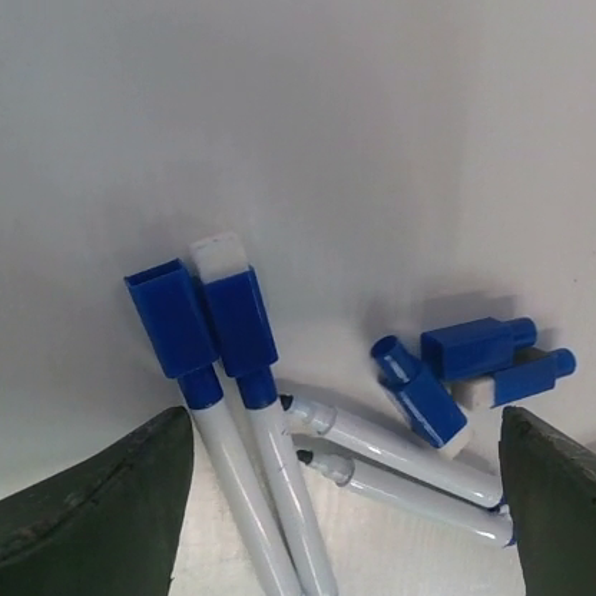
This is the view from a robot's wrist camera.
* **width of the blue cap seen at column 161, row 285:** 12 millimeters.
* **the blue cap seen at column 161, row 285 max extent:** 34 millimeters.
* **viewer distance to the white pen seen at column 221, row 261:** 136 millimeters.
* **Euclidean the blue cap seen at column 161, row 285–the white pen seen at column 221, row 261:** 15 millimeters.
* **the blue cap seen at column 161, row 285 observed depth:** 128 millimeters.
